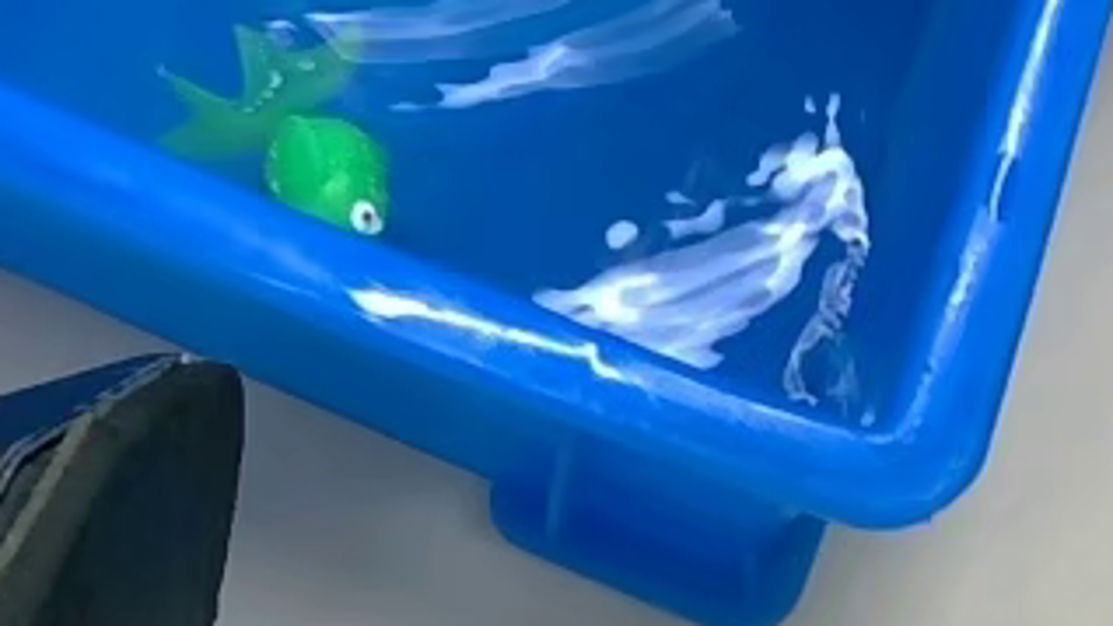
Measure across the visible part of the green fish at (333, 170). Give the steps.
True span ≈ 1.9 cm
Edges: (269, 143), (386, 192)
Apparent span = √((386 − 269)² + (192 − 143)²) = 127 px
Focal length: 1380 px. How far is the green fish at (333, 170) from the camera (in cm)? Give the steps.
Depth = focal length × true span / apparent span = 1380 × 1.9 / 127 = 20.6 cm
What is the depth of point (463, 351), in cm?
13.2
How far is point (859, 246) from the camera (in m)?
0.209
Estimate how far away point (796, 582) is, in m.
0.202
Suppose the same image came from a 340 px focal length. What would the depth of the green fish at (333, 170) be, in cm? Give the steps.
Depth = focal length × true span / apparent span = 340 × 1.9 / 127 = 5.1 cm
